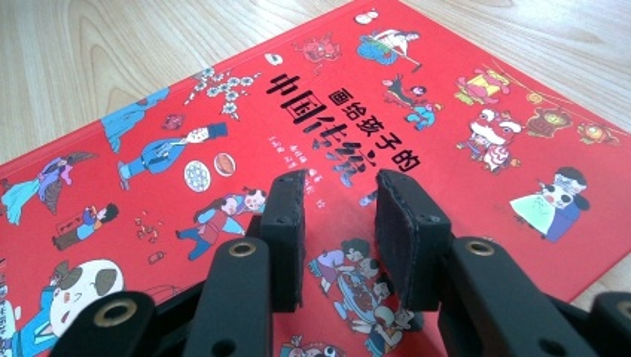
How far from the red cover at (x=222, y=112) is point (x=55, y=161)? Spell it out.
Eighty millimetres
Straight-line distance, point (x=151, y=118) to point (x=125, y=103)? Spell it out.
Forty millimetres
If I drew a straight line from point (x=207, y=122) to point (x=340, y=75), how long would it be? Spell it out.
Sixty-seven millimetres
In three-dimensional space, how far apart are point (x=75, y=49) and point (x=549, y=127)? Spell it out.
Two hundred eighty-five millimetres
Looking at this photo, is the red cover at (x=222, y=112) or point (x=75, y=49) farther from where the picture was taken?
Point (x=75, y=49)
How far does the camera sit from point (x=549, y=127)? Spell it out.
One hundred twenty-six millimetres
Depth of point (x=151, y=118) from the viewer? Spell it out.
One hundred fifty-seven millimetres
